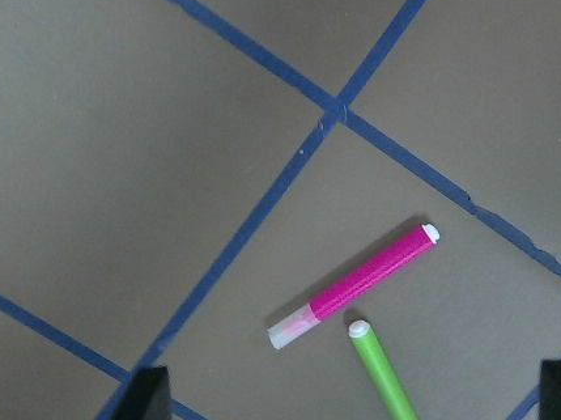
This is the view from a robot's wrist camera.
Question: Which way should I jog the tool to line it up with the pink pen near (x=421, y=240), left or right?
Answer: Right

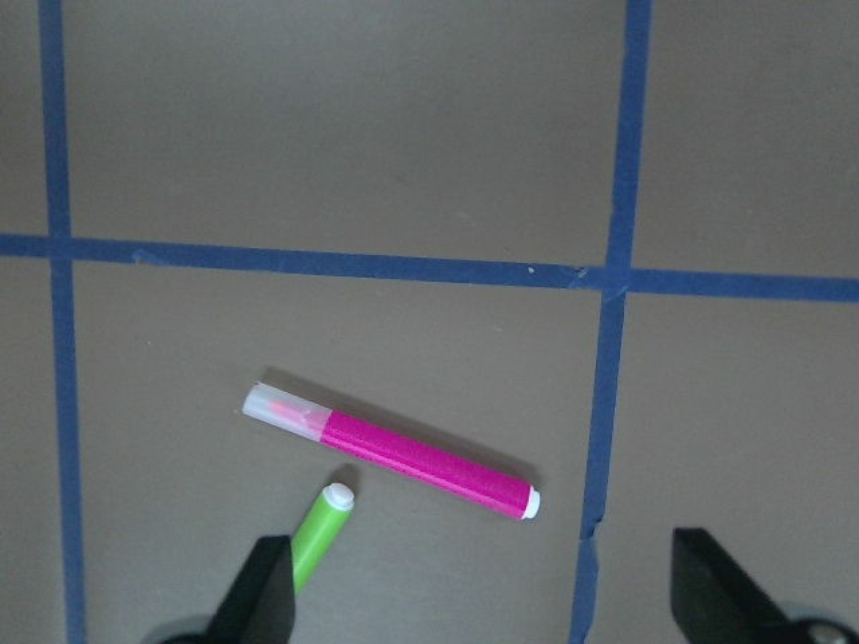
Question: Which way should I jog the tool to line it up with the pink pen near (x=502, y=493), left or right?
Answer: Right

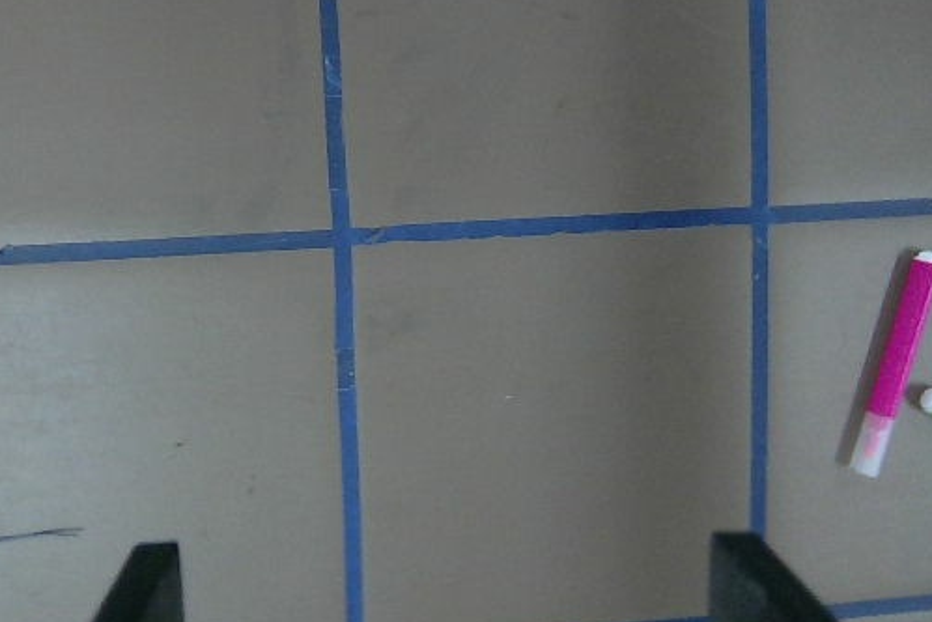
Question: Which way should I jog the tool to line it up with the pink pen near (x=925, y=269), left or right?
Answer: Right

